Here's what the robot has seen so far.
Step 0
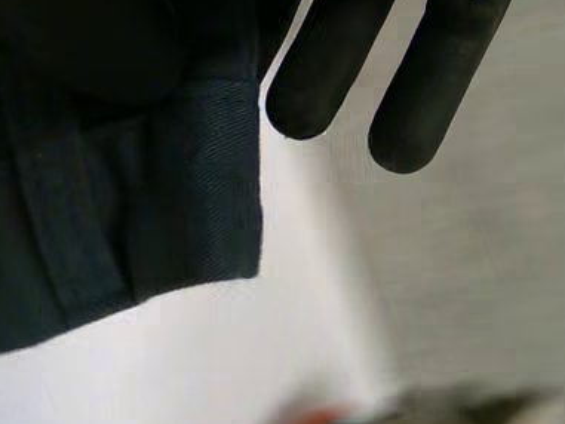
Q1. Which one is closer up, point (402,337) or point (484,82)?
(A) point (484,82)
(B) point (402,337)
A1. (A)

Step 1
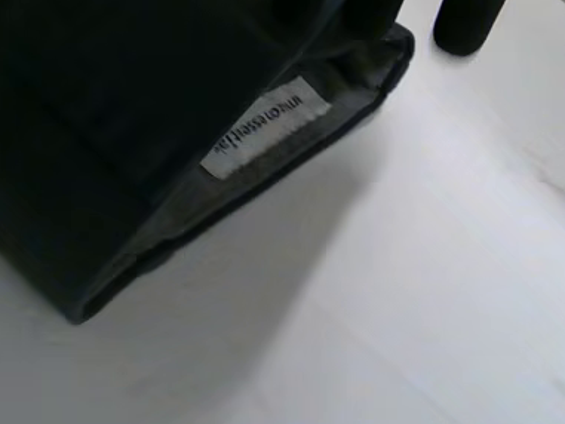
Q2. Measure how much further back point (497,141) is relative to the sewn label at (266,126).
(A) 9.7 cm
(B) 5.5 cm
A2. (A)

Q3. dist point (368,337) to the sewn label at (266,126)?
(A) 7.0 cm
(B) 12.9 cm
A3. (A)

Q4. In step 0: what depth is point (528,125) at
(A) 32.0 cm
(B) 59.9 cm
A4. (B)

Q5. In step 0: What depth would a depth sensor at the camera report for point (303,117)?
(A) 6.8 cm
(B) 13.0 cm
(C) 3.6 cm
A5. (B)

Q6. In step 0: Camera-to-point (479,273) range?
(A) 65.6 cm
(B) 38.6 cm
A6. (A)

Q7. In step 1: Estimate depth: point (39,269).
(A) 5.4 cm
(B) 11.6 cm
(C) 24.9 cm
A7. (B)

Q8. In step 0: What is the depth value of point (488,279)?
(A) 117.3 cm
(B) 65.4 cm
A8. (B)

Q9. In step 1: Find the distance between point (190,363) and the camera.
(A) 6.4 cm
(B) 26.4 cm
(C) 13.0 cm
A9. (C)

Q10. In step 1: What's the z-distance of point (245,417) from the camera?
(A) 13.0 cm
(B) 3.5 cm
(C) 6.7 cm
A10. (A)

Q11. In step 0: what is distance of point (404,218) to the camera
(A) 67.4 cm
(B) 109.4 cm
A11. (A)

